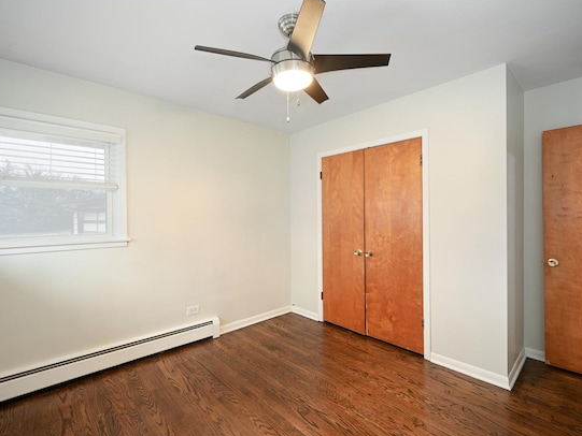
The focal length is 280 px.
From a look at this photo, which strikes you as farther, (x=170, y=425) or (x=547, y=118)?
(x=547, y=118)

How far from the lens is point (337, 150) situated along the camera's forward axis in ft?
11.2

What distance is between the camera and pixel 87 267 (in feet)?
8.13

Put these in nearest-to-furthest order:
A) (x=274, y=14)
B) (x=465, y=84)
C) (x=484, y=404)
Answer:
1. (x=274, y=14)
2. (x=484, y=404)
3. (x=465, y=84)

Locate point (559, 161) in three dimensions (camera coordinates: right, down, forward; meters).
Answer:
(2.32, -0.49, 2.44)

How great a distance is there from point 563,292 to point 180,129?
3.91m

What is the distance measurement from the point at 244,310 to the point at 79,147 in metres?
2.41

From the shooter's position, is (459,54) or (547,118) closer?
(459,54)

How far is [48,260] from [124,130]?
1283 mm

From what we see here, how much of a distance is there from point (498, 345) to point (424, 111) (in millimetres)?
2105

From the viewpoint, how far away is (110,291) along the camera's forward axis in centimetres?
259

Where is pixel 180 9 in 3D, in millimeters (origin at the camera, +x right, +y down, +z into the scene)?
(-628, -1186, 1630)

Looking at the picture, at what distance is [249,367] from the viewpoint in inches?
101

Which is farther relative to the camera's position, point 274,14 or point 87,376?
point 87,376

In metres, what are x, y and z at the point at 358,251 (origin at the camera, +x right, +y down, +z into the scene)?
(0.78, 0.39, 3.24)

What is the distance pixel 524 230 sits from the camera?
8.83 feet

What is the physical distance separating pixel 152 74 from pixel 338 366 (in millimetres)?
2994

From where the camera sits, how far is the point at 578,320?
235cm

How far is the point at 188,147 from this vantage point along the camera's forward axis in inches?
121

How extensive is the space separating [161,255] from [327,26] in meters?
2.47

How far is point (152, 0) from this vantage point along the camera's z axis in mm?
1570

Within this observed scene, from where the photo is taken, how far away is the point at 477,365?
2.35 m

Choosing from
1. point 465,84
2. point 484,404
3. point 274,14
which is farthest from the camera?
point 465,84
